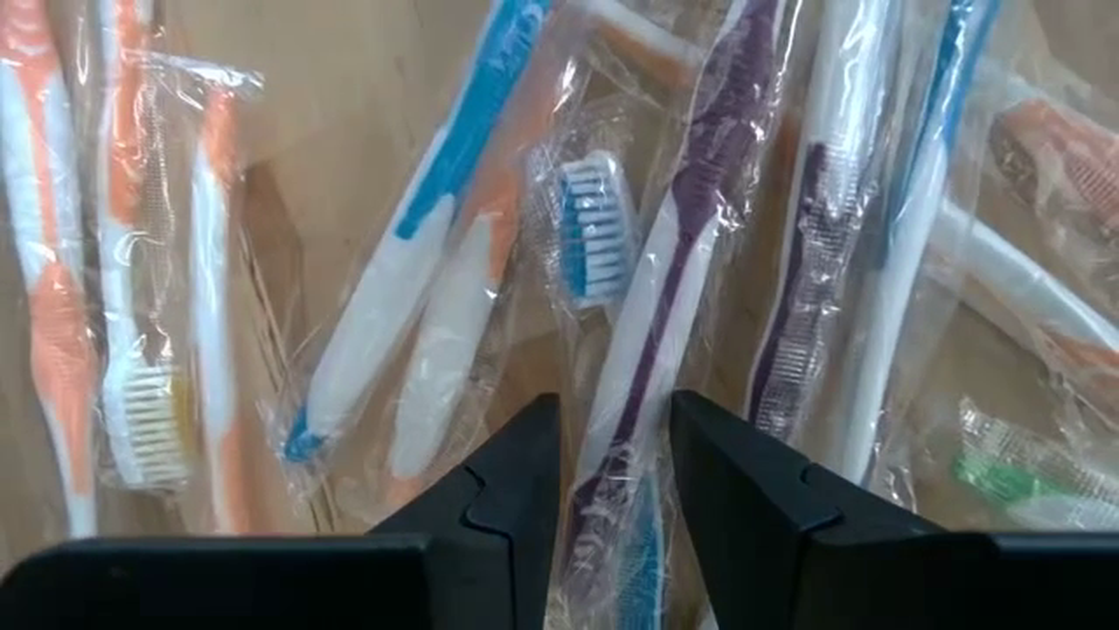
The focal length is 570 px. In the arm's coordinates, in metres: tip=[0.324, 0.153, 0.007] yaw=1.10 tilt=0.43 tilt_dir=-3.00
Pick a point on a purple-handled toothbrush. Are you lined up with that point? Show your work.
Purple-handled toothbrush: at (674, 300)
Where the gripper would land: (625, 410)
Gap right in the image ≈ 0.010 m
Gap up in the image ≈ 0.021 m
Image right, in the arm's axes = (cos(yaw), sin(yaw)) = (cos(1.10), sin(1.10)) = (0.454, 0.891)
Image up, in the arm's axes = (-sin(yaw), cos(yaw)) = (-0.891, 0.454)
Move = gap right * image right + gap up * image up = 0.010 * (0.454, 0.891) + 0.021 * (-0.891, 0.454) = (-0.014, 0.018) m
Target = tip + move = (0.324, 0.153) + (-0.014, 0.018) = (0.310, 0.171) m
Distance to move = sqrt((-0.014)^2 + 0.018^2) = 0.023 m
Lined up (within 0.02 m)? 0.023 >= 0.02, so no
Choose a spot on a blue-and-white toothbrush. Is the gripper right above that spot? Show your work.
Blue-and-white toothbrush: at (411, 279)
Where the gripper would land: (625, 410)
Gap right in the image ≈ -0.042 m
Gap up in the image ≈ 0.025 m
Image right, in the arm's axes = (cos(yaw), sin(yaw)) = (cos(1.10), sin(1.10)) = (0.454, 0.891)
Image up, in the arm's axes = (-sin(yaw), cos(yaw)) = (-0.891, 0.454)
Move = gap right * image right + gap up * image up = -0.042 * (0.454, 0.891) + 0.025 * (-0.891, 0.454) = (-0.041, -0.026) m
Target = tip + move = (0.324, 0.153) + (-0.041, -0.026) = (0.283, 0.127) m
Distance to move = sqrt((-0.041)^2 + (-0.026)^2) = 0.049 m
Lined up (within 0.02 m)? 0.049 >= 0.02, so no
